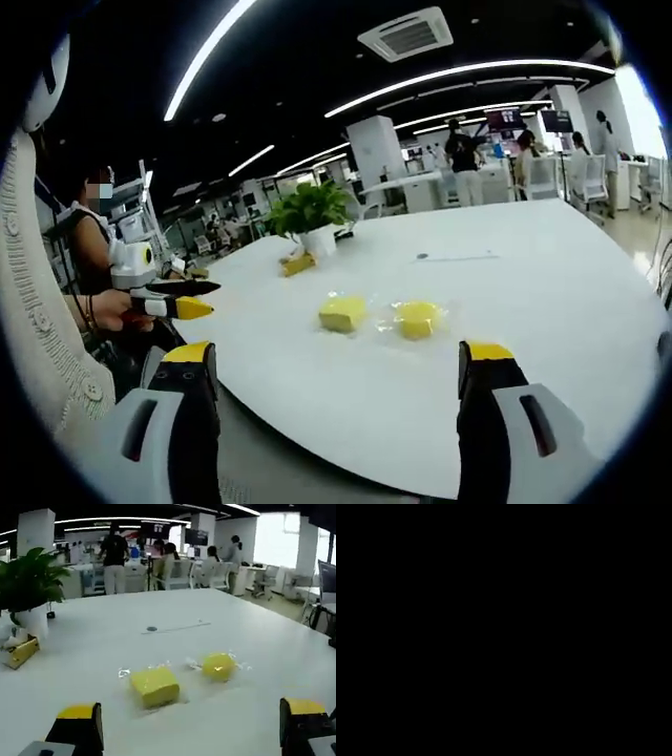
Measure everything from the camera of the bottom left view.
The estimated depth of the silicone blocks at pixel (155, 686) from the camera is 337 millimetres.
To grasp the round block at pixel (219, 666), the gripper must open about 81 millimetres.
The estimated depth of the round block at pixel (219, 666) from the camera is 430 millimetres.
